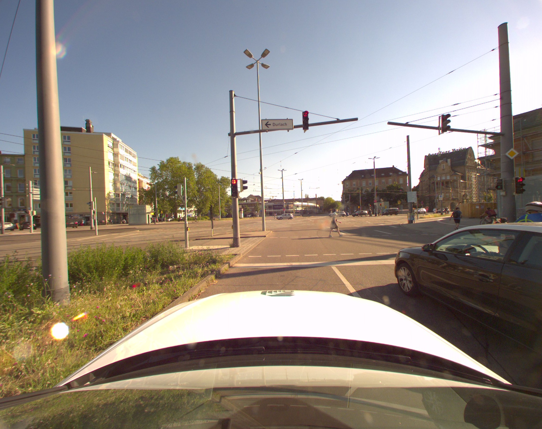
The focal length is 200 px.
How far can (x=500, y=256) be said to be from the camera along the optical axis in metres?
2.23

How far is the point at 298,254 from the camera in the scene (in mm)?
7629

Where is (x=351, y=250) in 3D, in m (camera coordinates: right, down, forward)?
(3.13, 1.50, 8.25)

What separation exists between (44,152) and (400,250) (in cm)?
660

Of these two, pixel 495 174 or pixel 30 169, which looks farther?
pixel 30 169

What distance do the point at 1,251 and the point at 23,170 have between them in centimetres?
5821

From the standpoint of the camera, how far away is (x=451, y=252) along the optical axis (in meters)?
2.86

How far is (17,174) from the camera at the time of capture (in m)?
47.1

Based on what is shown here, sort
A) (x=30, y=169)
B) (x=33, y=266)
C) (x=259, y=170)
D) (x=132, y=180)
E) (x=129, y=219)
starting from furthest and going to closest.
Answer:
1. (x=132, y=180)
2. (x=30, y=169)
3. (x=129, y=219)
4. (x=259, y=170)
5. (x=33, y=266)

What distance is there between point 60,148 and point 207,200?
70857mm

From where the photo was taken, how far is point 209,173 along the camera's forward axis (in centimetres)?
7257

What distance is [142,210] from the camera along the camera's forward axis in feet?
142

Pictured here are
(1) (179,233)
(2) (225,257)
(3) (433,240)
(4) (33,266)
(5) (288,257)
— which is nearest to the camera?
(3) (433,240)

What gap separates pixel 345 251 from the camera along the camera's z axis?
8098 millimetres

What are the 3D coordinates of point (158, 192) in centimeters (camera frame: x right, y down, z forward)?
(-3407, -598, 5929)

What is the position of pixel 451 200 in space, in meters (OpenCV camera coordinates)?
(67.54, -4.84, 77.66)

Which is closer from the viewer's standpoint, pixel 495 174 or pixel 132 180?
pixel 495 174

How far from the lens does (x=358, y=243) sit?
1034 cm

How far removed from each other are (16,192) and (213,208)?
158 feet

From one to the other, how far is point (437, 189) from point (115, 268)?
334 ft

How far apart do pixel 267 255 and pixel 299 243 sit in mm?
3051

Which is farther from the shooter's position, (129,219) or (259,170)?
(129,219)

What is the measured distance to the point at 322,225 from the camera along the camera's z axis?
23.7 m
